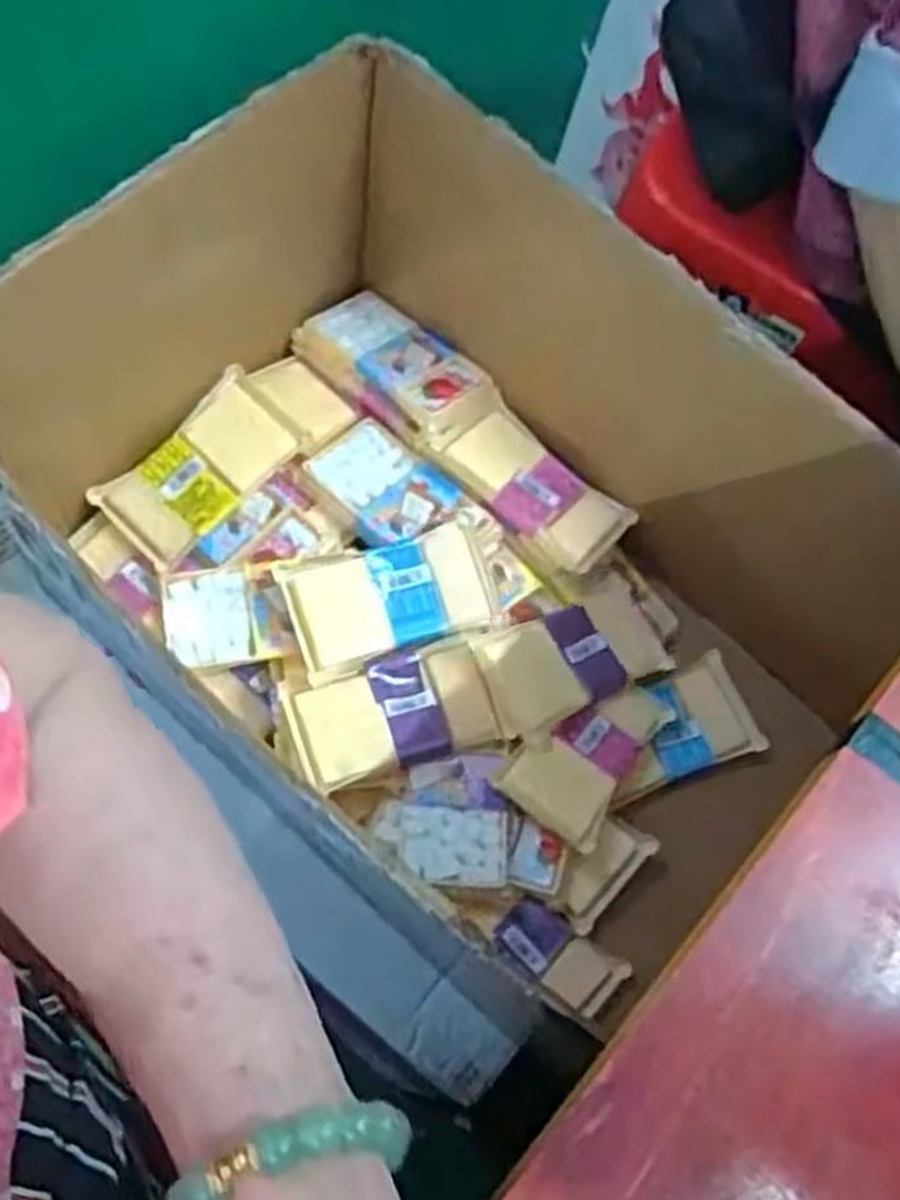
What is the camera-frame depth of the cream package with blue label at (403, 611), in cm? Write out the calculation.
Edges: (293, 629), (489, 574)
True size parallel to the image plane ≈ 13.2 cm
Size in pixels = √((489 − 293)² + (629 − 574)²) = 204 px
Focal length ≈ 1030 px
Depth = focal length × true size / size in pixels = 1030 × 13.2 / 204 = 66.6 cm
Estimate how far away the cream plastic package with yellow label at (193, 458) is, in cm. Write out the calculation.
Edges: (125, 534), (268, 409)
True size parallel to the image plane ≈ 12.8 cm
Size in pixels = √((268 − 125)² + (534 − 409)²) = 190 px
Depth = focal length × true size / size in pixels = 1030 × 12.8 / 190 = 69.4 cm
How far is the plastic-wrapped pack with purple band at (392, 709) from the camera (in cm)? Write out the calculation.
Edges: (291, 749), (487, 687)
True size parallel to the image plane ≈ 13.2 cm
Size in pixels = √((487 − 291)² + (749 − 687)²) = 206 px
Depth = focal length × true size / size in pixels = 1030 × 13.2 / 206 = 66.0 cm
